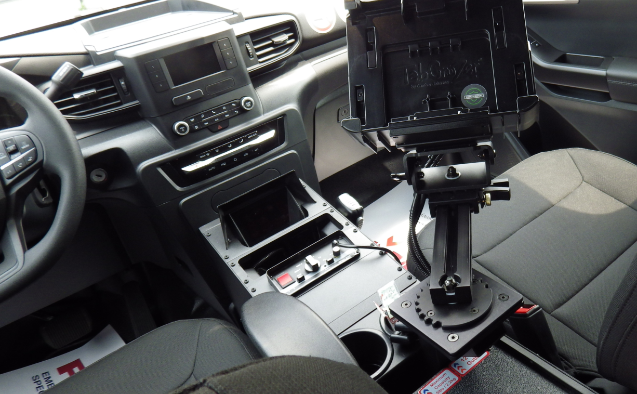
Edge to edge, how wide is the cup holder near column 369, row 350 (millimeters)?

76 mm

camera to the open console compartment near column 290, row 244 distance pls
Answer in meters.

1.239 m

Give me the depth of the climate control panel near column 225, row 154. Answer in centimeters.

127.3 cm

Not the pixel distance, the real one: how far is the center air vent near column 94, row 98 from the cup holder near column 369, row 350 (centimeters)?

62.8 cm

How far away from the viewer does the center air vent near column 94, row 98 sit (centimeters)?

117.8 cm

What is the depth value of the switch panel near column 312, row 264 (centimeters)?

111.3 cm

